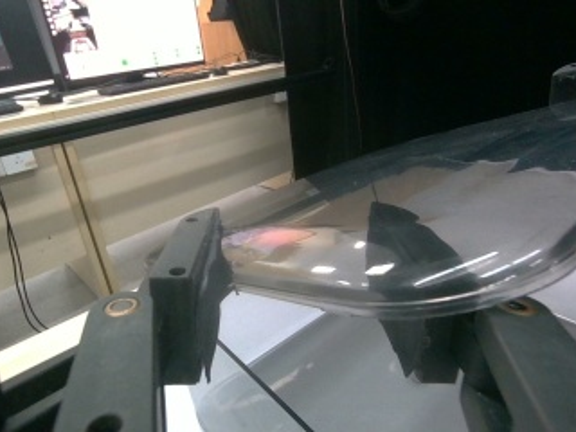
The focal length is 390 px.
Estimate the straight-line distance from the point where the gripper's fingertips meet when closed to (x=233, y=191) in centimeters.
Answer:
159.5

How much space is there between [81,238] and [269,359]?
124.5cm

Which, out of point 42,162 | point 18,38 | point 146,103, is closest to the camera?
point 146,103

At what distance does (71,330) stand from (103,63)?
4.695 feet

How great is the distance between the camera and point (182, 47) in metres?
1.644

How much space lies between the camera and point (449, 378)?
0.084 m

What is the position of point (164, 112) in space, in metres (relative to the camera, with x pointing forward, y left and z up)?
(0.994, 0.321, 0.269)

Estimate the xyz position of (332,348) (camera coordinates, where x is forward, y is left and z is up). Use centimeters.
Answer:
(26.4, -2.9, -8.9)

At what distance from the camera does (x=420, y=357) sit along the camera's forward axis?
8.3 centimetres

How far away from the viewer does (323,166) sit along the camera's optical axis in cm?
150.9

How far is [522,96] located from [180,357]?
4.591 ft

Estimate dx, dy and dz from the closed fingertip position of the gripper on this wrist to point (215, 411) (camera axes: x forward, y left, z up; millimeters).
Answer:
(111, 44, -107)

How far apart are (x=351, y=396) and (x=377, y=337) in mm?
53

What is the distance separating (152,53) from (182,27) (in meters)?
0.177

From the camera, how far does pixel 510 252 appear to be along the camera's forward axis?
81 millimetres

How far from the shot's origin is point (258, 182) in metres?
1.766

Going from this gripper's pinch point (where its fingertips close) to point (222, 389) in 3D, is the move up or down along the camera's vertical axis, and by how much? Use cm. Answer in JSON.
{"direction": "down", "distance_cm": 10.0}

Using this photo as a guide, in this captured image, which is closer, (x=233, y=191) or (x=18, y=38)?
(x=18, y=38)

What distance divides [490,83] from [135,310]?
1.421 m

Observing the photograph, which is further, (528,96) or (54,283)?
(54,283)

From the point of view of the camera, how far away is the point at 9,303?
1.486m

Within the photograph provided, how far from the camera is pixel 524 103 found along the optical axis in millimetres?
1216

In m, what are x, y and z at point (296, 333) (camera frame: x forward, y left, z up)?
(0.279, -0.005, -0.084)

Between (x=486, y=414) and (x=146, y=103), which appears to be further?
(x=146, y=103)

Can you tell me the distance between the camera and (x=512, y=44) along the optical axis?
1.180 meters

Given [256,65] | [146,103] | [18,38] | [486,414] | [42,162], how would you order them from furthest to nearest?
1. [256,65]
2. [18,38]
3. [42,162]
4. [146,103]
5. [486,414]

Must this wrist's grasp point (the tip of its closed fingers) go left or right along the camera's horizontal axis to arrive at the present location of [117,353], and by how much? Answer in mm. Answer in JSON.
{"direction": "left", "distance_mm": 27}
